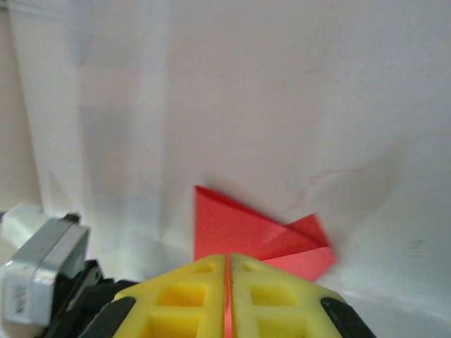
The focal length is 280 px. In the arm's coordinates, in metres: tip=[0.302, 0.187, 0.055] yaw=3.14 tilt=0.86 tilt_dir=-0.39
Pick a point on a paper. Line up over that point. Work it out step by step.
Paper: at (297, 248)
Spot straight below the gripper: (301, 232)
Gap right in the image ≈ -0.002 m
Gap up in the image ≈ -0.008 m
Image right, in the arm's axes = (cos(yaw), sin(yaw)) = (cos(3.14), sin(3.14)) = (-1.000, 0.002)
Image up, in the arm's axes = (-sin(yaw), cos(yaw)) = (-0.002, -1.000)
Move = gap right × image right + gap up × image up = -0.002 × (-1.000, 0.002) + (-0.008) × (-0.002, -1.000) = (0.002, 0.008) m
New position = tip + move = (0.302, 0.187) + (0.002, 0.008) = (0.304, 0.195) m
Length of the move = √(0.002² + 0.008²) = 0.008 m
Already lined up (within 0.02 m)? 0.008 < 0.02, so yes
